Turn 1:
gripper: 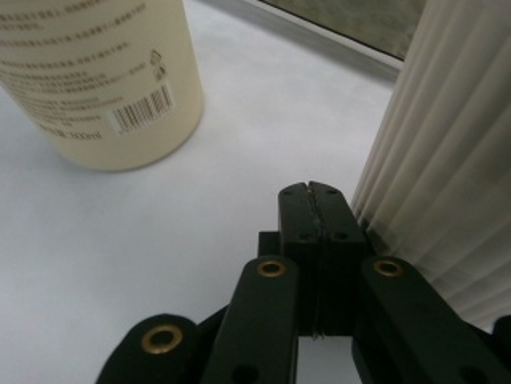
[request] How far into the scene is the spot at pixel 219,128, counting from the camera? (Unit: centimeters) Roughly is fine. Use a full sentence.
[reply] From the lens, the spot at pixel 219,128 is about 18 cm away.
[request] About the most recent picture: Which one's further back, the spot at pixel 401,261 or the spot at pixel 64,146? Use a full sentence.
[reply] Of the spot at pixel 401,261 and the spot at pixel 64,146, the one sitting further away is the spot at pixel 64,146.
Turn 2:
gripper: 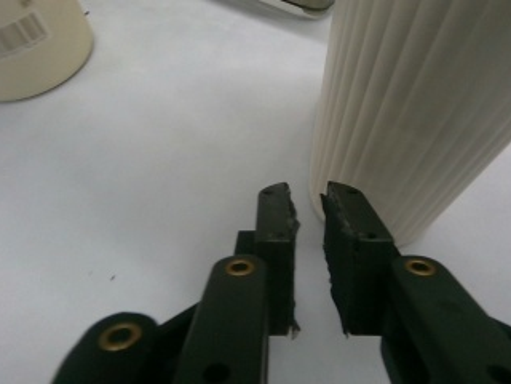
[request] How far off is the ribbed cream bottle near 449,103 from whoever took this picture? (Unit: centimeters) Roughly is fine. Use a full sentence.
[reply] Looking through the camera, the ribbed cream bottle near 449,103 is about 8 cm away.
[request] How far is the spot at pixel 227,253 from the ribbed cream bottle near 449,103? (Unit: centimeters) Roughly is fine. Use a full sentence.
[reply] Measured point to point, the spot at pixel 227,253 and the ribbed cream bottle near 449,103 are 10 cm apart.
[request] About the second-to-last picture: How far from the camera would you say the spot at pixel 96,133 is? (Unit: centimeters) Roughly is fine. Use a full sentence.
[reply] The spot at pixel 96,133 appears at a camera distance of 14 cm.
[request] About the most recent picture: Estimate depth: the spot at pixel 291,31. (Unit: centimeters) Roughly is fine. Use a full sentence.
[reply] The distance from the camera to the spot at pixel 291,31 is 21 cm.
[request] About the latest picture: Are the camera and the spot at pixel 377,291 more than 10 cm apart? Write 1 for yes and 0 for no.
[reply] 0
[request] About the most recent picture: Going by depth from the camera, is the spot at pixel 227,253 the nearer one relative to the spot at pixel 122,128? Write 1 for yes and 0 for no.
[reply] 1
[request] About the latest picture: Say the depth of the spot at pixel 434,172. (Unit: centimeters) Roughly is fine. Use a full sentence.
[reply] From the lens, the spot at pixel 434,172 is about 10 cm away.
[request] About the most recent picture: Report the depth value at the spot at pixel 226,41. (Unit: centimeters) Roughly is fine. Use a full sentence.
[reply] The z-distance from the camera to the spot at pixel 226,41 is 21 cm.
